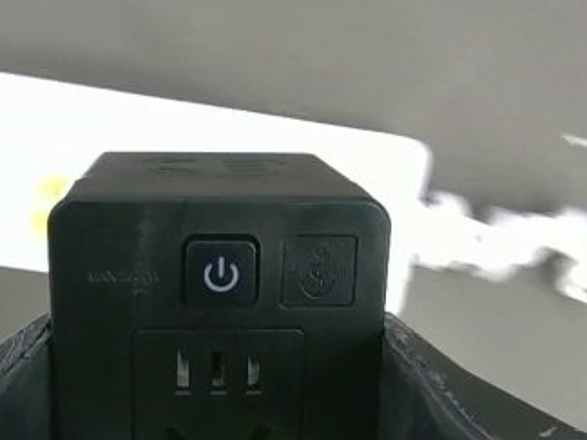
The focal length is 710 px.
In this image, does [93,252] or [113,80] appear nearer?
[93,252]

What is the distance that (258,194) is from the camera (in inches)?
4.74

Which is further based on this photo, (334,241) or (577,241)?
(577,241)

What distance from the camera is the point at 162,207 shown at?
117 mm

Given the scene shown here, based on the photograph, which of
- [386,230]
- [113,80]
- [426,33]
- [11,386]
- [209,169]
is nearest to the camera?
[11,386]

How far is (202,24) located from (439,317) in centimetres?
17.6

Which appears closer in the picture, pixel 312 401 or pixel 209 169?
pixel 312 401

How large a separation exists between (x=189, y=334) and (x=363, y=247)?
33 mm

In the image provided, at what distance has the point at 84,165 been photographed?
28.4cm

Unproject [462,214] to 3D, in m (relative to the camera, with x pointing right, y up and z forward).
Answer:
(0.073, 0.002, 0.319)

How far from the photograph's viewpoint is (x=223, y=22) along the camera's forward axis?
31.5 cm

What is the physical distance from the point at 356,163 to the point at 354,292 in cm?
18.3

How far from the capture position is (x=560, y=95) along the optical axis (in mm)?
343

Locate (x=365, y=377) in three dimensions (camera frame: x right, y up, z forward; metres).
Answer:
(0.012, -0.028, 0.127)

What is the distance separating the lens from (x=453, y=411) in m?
0.094

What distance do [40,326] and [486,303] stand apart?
0.850ft

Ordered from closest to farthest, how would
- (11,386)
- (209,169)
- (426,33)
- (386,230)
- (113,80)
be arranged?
(11,386)
(386,230)
(209,169)
(113,80)
(426,33)

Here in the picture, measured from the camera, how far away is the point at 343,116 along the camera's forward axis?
32.8cm

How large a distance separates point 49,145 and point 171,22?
7.9cm

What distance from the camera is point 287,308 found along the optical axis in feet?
0.401

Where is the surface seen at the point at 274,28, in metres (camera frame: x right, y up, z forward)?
(-0.009, 0.086, 0.319)

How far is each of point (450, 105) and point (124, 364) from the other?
0.250m

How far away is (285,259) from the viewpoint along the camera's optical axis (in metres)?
0.121
